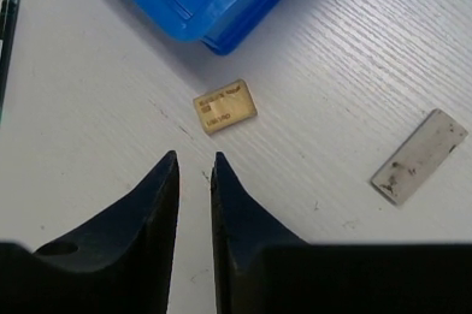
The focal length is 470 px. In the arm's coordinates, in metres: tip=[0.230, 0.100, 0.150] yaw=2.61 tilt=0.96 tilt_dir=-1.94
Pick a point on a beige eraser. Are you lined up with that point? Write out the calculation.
Beige eraser: pixel (225, 107)
Going straight down, the gripper lands at: (255, 150)
Gap right in the picture ≈ -0.016 m
Gap up in the picture ≈ 0.024 m
Picture right, in the arm's axes = (cos(yaw), sin(yaw)) = (cos(2.61), sin(2.61)) = (-0.862, 0.507)
Picture up, in the arm's axes = (-sin(yaw), cos(yaw)) = (-0.507, -0.862)
Move = gap right · picture right + gap up · picture up = -0.016 · (-0.862, 0.507) + 0.024 · (-0.507, -0.862) = (0.002, -0.029) m
Goal = tip + move = (0.230, 0.100) + (0.002, -0.029) = (0.232, 0.071) m
Distance to move = √(0.002² + (-0.029)²) = 0.029 m
Lined up (within 0.02 m)? 0.029 ≥ 0.02, so no
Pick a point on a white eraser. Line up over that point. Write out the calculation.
White eraser: pixel (418, 158)
Going straight down, the gripper lands at: (255, 150)
Gap right in the picture ≈ 0.090 m
Gap up in the picture ≈ -0.004 m
Picture right, in the arm's axes = (cos(yaw), sin(yaw)) = (cos(2.61), sin(2.61)) = (-0.862, 0.507)
Picture up, in the arm's axes = (-sin(yaw), cos(yaw)) = (-0.507, -0.862)
Move = gap right · picture right + gap up · picture up = 0.090 · (-0.862, 0.507) + (-0.004) · (-0.507, -0.862) = (-0.076, 0.049) m
Goal = tip + move = (0.230, 0.100) + (-0.076, 0.049) = (0.154, 0.149) m
Distance to move = √((-0.076)² + 0.049²) = 0.090 m
Lined up before the move (within 0.02 m)? 0.090 ≥ 0.02, so no
